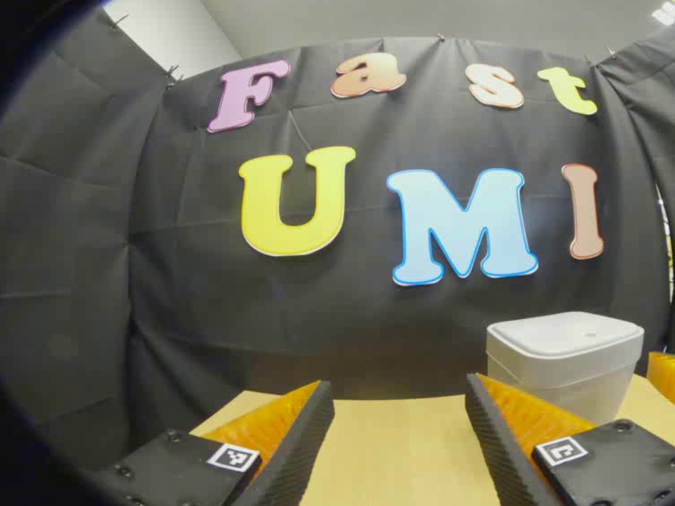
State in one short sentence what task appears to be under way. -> No clear task is under way; the open gripper is just facing a table.
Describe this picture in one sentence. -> A two-fingered gripper with orange and black fingers faces a light tabletop with a white lidded container, in front of a black curtain with colourful letters reading "Fast UMI".
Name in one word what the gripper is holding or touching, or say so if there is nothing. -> Nothing
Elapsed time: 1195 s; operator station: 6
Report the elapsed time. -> 1195 s
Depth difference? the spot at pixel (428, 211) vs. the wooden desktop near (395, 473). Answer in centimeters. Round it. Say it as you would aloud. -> Thirty-seven centimetres
